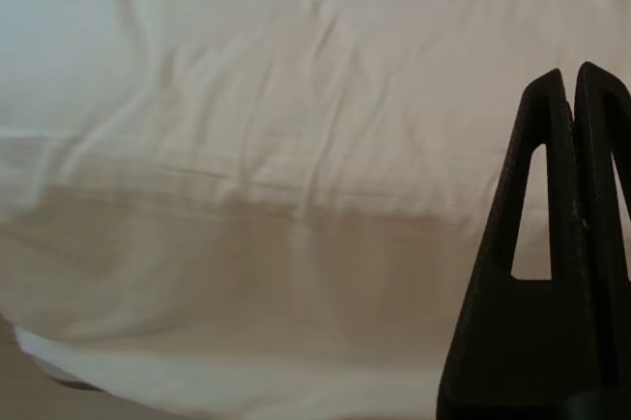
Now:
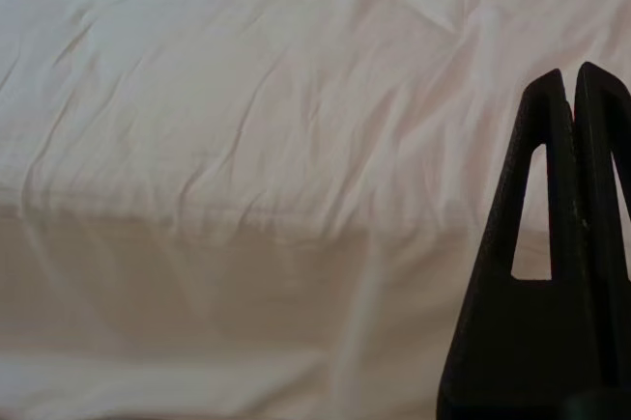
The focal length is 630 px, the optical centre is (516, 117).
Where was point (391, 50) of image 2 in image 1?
out of view
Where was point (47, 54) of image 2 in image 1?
[302, 48]
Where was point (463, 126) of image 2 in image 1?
out of view
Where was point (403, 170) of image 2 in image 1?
out of view
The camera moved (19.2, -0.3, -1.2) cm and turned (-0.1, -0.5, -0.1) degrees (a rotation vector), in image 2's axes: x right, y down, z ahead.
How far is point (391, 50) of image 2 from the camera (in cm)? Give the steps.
In image 1: out of view, so can't triangulate
Depth by eye ≈ 43.0 cm
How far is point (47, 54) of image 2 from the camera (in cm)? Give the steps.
In image 1: (302, 48)
Lens distortion: small
Corrected for the turn = (302, 48) rotated by (0.1, 0.5, 0.1) degrees = (308, 47)
Parallax in x = 308 - 47 = 261 px
Pixels from centre = 308 - 516 = -208 px
Depth = (focal length * move right - pixels from centre * move ahead) / parallax = (630 * 19.2 - (-208) * (-1.2)) / 261 = (12096 - 249.6) / 261 = 11846.4 / 261 = 45.4 cm
